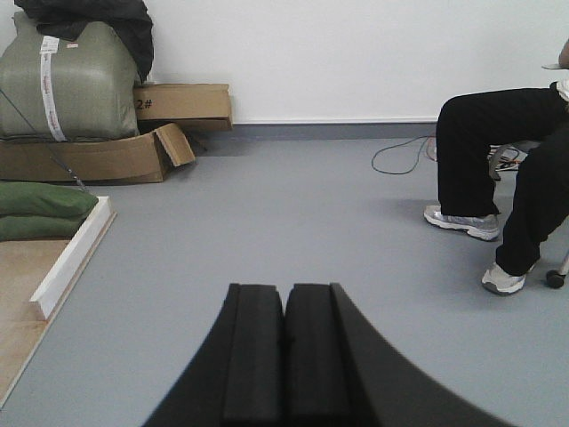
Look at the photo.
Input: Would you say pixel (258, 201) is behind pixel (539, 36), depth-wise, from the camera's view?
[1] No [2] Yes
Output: 1
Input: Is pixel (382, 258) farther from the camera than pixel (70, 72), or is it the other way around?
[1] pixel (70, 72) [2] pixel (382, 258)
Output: 1
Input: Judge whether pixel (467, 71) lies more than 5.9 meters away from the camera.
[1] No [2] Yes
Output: 1
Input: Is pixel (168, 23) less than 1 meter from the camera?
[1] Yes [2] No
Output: 2
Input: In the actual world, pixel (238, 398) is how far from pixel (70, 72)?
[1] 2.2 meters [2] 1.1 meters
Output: 1
